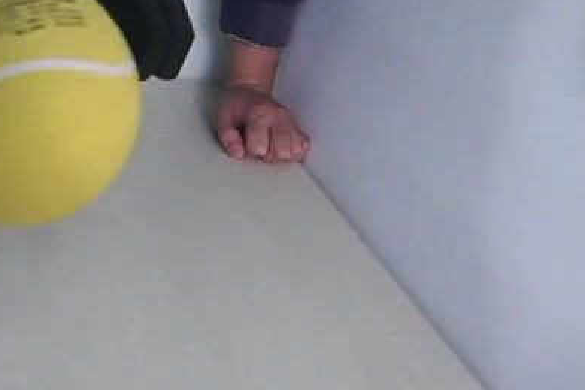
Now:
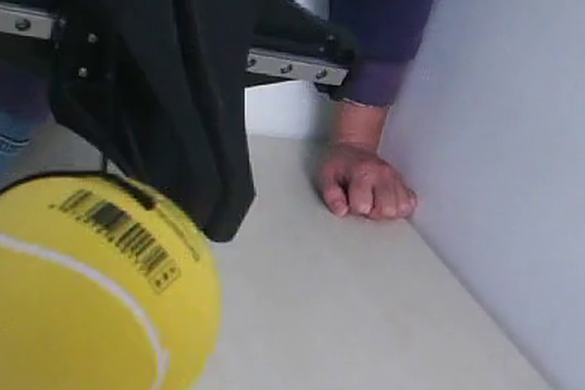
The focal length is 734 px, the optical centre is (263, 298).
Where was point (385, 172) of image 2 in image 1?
[280, 114]
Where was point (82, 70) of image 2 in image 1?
moved
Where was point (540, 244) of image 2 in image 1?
[421, 187]
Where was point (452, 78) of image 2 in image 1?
[344, 23]
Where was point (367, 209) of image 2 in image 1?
[263, 152]
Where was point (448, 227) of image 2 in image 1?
[339, 171]
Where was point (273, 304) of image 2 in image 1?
[170, 244]
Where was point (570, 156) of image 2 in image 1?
[449, 103]
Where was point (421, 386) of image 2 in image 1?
[310, 321]
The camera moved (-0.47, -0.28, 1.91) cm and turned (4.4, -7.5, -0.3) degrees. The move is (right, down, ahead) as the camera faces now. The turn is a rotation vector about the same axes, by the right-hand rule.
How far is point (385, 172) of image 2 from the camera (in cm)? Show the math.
Same point in image 1: (280, 114)
Lens distortion: small
Corrected for the turn = (280, 114) rotated by (-4.4, 7.5, 0.3) degrees = (377, 172)
Disparity in x = 377 - 385 = -8 px, too small to triangulate
Depth by eye ~ 75.3 cm
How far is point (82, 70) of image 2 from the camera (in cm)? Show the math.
Same point in image 1: it moved, so can't triangulate
Depth by eye ~ 21.3 cm
